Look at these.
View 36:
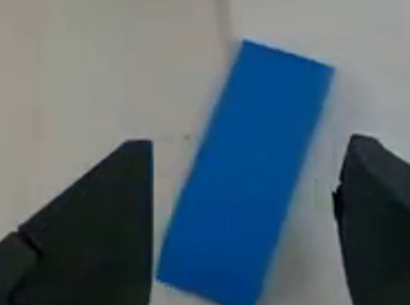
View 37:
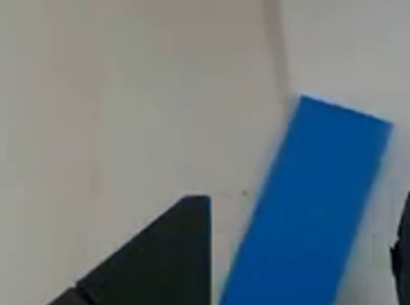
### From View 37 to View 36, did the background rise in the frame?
yes

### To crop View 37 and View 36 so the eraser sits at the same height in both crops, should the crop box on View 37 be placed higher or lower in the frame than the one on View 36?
lower

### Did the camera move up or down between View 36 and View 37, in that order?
up

